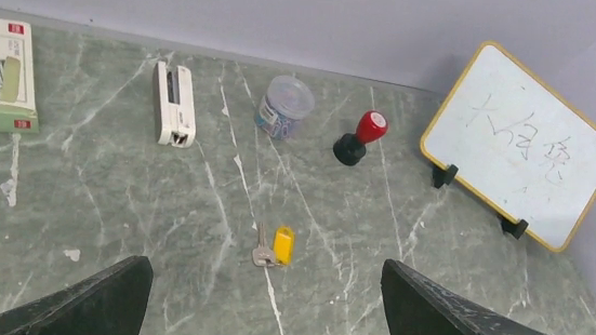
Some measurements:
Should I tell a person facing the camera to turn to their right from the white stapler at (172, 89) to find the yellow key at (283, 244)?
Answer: no
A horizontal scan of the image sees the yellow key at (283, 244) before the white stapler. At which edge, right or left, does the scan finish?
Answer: left
